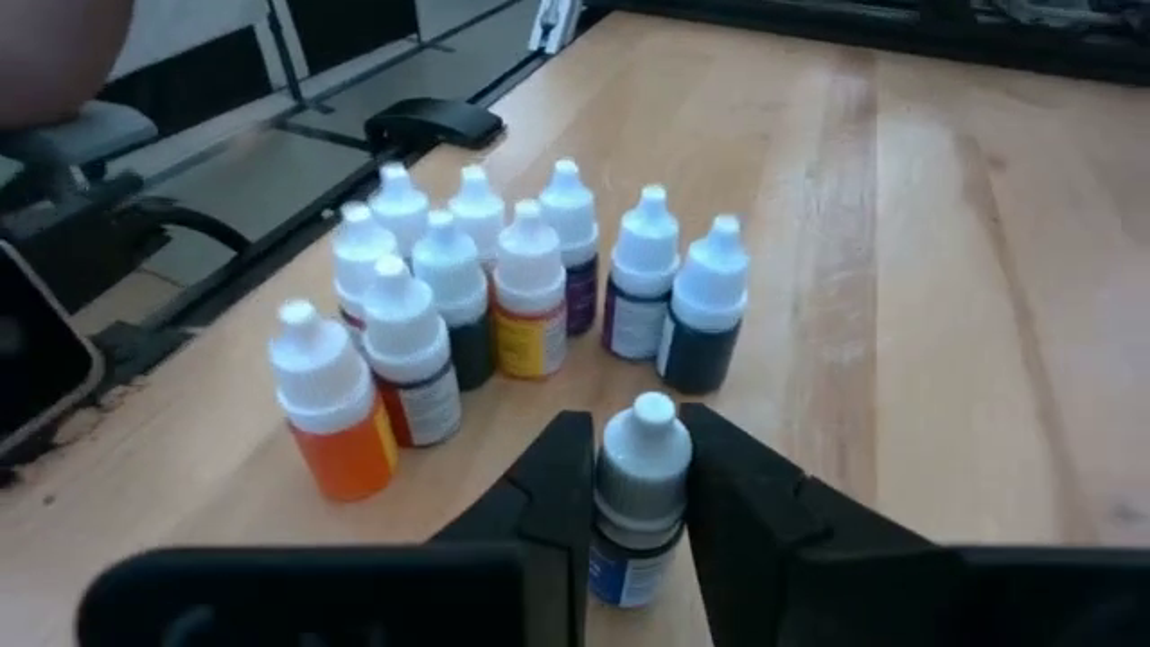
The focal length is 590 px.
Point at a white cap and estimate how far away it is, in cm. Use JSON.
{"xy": [565, 198], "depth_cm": 14.6}
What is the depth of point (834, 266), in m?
0.20
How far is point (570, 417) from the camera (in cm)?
9.8
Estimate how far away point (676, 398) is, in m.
0.16
